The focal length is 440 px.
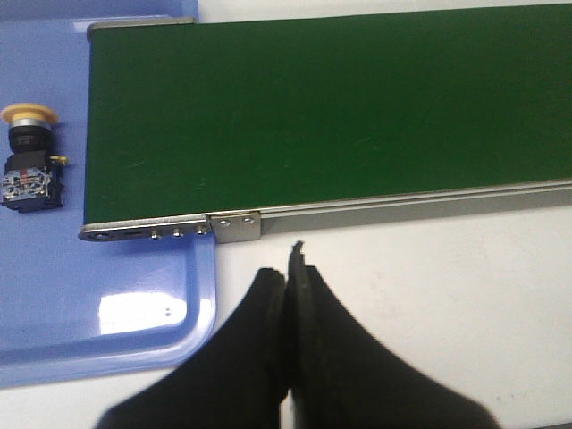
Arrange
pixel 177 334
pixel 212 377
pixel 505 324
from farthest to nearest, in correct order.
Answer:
1. pixel 505 324
2. pixel 177 334
3. pixel 212 377

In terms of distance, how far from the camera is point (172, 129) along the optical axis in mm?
301

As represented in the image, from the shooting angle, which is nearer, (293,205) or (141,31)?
(293,205)

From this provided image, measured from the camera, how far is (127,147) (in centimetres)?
29.5

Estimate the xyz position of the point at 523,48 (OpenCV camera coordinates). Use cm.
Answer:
(17.9, -11.0, 33.5)

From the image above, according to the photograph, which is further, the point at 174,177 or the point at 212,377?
the point at 174,177

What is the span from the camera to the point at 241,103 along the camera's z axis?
310 mm

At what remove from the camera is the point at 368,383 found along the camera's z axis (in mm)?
62

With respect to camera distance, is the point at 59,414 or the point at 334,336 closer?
the point at 334,336

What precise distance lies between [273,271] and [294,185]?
7.14 inches

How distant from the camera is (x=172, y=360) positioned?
0.30 metres

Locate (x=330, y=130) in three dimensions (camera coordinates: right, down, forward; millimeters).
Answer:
(30, -44, 305)

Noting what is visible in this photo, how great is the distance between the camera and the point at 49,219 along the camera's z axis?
34.5cm

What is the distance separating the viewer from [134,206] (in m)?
0.28

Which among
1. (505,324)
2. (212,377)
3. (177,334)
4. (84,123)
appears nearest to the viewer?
(212,377)

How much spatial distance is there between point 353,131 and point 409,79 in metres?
0.06

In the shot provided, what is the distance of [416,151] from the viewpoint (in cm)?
30.3

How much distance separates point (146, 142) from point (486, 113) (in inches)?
9.42

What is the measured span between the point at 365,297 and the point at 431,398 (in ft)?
0.94

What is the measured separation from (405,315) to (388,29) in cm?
21.8

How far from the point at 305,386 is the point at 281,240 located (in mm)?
273

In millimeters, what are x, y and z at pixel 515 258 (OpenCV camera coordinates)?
(184, 52, 355)

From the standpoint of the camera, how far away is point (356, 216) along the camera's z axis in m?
0.33
